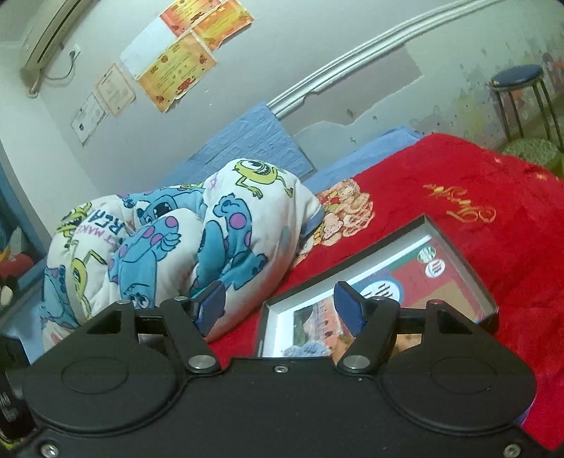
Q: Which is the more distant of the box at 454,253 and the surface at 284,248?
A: The surface at 284,248 is farther.
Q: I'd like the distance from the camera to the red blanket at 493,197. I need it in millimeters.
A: Approximately 321 mm.
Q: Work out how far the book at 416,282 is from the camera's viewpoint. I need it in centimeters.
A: 32.0 cm from the camera.
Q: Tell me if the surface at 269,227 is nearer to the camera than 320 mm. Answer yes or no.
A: no
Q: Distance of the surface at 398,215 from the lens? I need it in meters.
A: Close to 0.470 m.
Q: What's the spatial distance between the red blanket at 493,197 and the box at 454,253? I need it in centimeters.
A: 14.9 cm or so.
